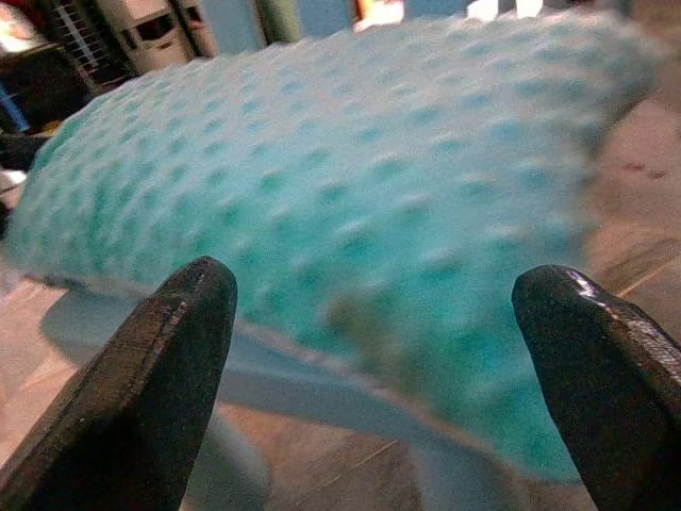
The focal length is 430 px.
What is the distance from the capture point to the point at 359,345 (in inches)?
5.26

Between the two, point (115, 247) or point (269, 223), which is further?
point (115, 247)

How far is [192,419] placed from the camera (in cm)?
7.7

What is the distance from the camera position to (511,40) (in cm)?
21.8

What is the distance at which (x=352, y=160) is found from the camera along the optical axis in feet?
0.531

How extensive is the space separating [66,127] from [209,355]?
0.295 m

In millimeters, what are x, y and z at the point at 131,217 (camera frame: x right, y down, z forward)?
(-101, -19, 206)

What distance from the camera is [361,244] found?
0.140 m

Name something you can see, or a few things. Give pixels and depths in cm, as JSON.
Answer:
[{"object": "pillow", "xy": [351, 203], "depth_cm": 14.8}]

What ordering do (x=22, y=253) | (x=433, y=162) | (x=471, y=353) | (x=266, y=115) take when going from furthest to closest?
(x=22, y=253)
(x=266, y=115)
(x=433, y=162)
(x=471, y=353)

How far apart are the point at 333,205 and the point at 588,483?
0.344ft

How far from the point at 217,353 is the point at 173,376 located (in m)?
0.023

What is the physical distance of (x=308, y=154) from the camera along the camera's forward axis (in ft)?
0.567

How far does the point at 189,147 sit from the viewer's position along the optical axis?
21.2 centimetres

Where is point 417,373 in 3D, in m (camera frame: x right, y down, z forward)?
(0.022, 0.033, 0.123)

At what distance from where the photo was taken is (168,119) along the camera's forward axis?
0.816ft

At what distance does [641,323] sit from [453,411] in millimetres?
59

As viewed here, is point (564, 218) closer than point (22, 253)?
Yes
